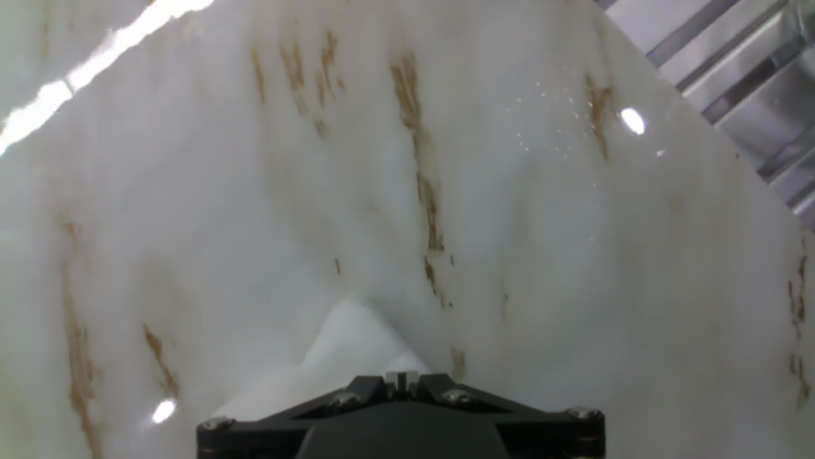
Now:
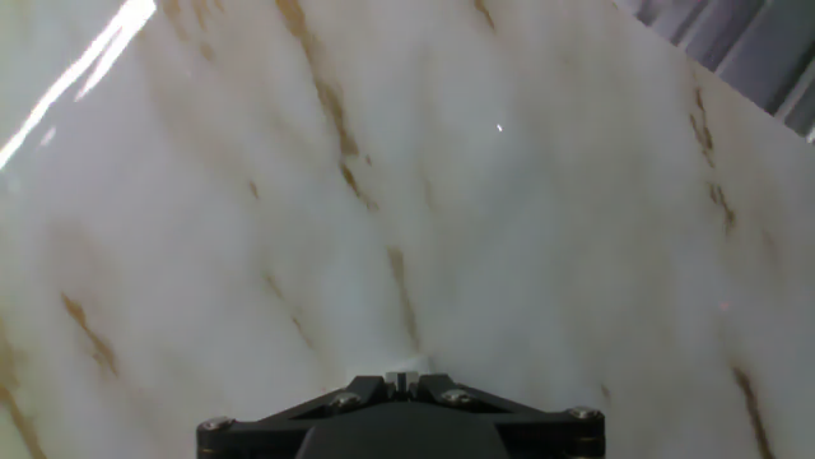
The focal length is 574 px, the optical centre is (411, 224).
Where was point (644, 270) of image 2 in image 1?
[671, 353]
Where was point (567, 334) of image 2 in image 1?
[576, 390]
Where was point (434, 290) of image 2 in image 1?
[462, 312]
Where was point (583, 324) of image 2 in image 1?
[595, 386]
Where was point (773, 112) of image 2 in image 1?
out of view
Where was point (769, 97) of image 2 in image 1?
out of view
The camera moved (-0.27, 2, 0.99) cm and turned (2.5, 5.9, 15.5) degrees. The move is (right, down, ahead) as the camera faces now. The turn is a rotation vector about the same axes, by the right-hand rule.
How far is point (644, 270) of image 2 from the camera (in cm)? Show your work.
In image 1: (671, 353)
Lens distortion: small
Without the rotation = (671, 353) rotated by (-2.5, -5.9, -15.5) degrees = (632, 309)
Disparity in y = 309 - 270 = 39 px
Pixels from centre = 309 - 224 = 85 px
Depth = (focal length · move down - pixels from centre · move ahead) / disparity = (574 · 2 - 85 · 0.99) / 39 = (1148 - 84.15) / 39 = 1063.85 / 39 = 27.3 cm
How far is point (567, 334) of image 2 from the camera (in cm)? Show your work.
In image 1: (576, 390)
Lens distortion: small
Without the rotation = (576, 390) rotated by (-2.5, -5.9, -15.5) degrees = (557, 370)
Disparity in y = 370 - 334 = 36 px
Pixels from centre = 370 - 224 = 146 px
Depth = (focal length · move down - pixels from centre · move ahead) / disparity = (574 · 2 - 146 · 0.99) / 36 = (1148 - 144.54) / 36 = 1003.46 / 36 = 27.9 cm
